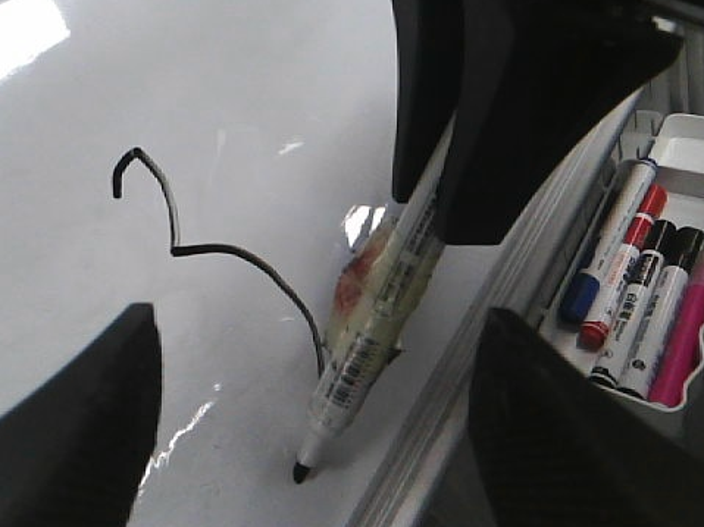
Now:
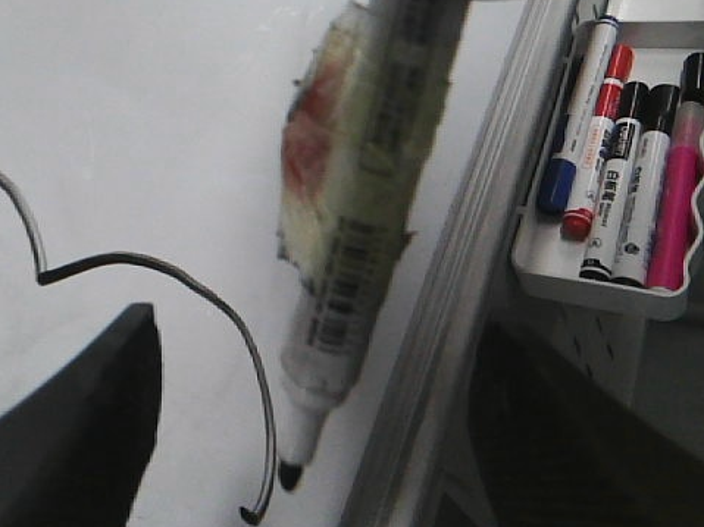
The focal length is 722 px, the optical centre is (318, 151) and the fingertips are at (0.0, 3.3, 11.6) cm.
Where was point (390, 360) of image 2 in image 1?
[420, 382]
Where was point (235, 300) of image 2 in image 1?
[308, 302]
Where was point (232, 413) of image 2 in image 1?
[295, 390]
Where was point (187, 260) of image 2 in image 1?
[278, 263]
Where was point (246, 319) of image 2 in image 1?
[315, 318]
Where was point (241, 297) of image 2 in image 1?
[312, 301]
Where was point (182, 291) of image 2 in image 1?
[272, 286]
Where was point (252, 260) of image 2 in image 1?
[322, 275]
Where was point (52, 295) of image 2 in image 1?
[179, 265]
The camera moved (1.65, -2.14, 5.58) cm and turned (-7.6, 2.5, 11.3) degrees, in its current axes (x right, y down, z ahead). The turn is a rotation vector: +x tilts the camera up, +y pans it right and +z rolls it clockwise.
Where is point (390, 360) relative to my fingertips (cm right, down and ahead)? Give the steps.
Same point in image 1: (420, 382)
Lens distortion: small
Corrected for the turn = (420, 382) rotated by (7.6, -2.5, -11.3) degrees = (418, 259)
Disparity in y = 259 - 360 = -101 px
Pixels from centre = 259 - 151 = 108 px
Depth = (focal length * move down - pixels from centre * move ahead) / disparity = (722 * (-2.14) - 108 * 5.58) / (-101) = (-1545.08 - 602.64) / (-101) = -2147.72 / (-101) = 21.3 cm
Right of the camera = (x - centre x) * depth / focal length = (390 - 318) * 21.3 / 722 = 2.1 cm
Down from the camera = (y - centre y) * depth / focal length = (360 - 151) * 21.3 / 722 = 6.2 cm
From the fingertips = (right, down, depth) - fingertips = (2.1, 6.2, 21.3) - (0.0, 3.3, 11.6) = (2.1, 2.9, 9.7) cm
Between the fingers? no
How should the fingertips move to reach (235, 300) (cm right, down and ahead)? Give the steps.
Same point in image 1: (308, 302)
Lens distortion: small
Corrected for the turn = (308, 302) rotated by (7.6, -2.5, -11.3) degrees = (297, 207)
Disparity in y = 207 - 300 = -93 px
Pixels from centre = 207 - 151 = 56 px
Depth = (focal length * move down - pixels from centre * move ahead) / disparity = (722 * (-2.14) - 56 * 5.58) / (-93) = (-1545.08 - 312.48) / (-93) = -1857.56 / (-93) = 20.0 cm
Right of the camera = (x - centre x) * depth / focal length = (235 - 318) * 20.0 / 722 = -2.3 cm
Down from the camera = (y - centre y) * depth / focal length = (300 - 151) * 20.0 / 722 = 4.1 cm
From the fingertips = (right, down, depth) - fingertips = (-2.3, 4.1, 20.0) - (0.0, 3.3, 11.6) = (-2.3, 0.8, 8.4) cm
Between the fingers? no
